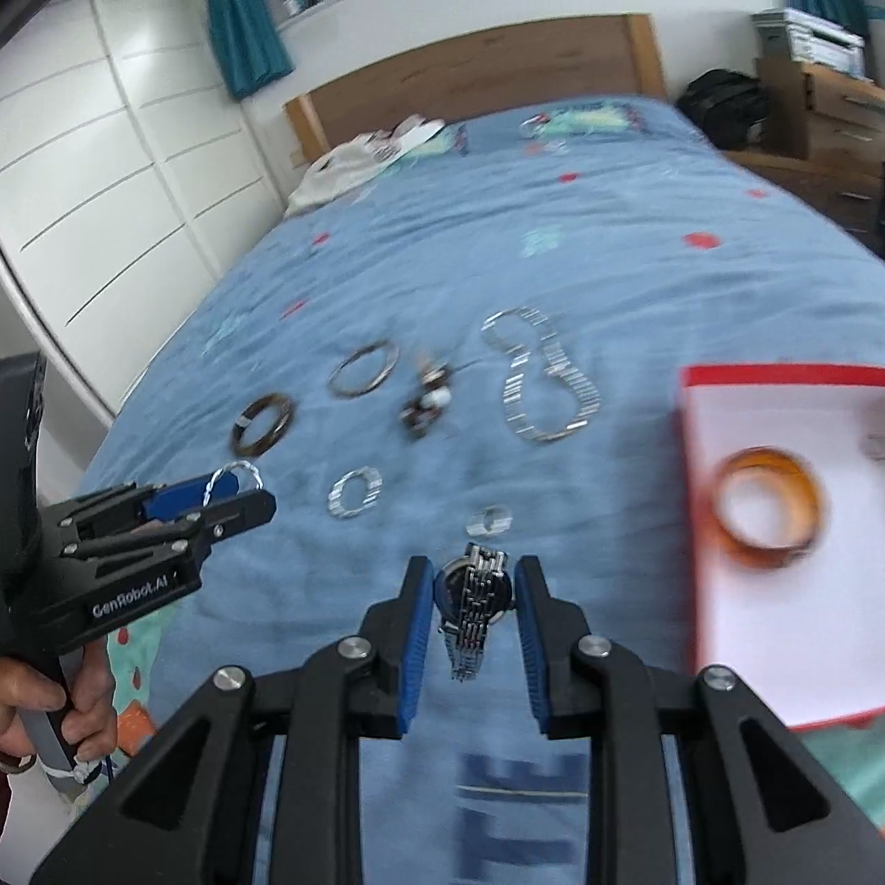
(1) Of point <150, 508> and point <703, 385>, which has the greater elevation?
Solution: Point <150, 508>
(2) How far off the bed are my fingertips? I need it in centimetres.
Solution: 8.4 cm
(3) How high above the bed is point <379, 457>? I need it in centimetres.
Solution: 0.0 cm
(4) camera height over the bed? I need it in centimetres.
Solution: 20.3 cm
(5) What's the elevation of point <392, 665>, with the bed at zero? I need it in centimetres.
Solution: 12.8 cm
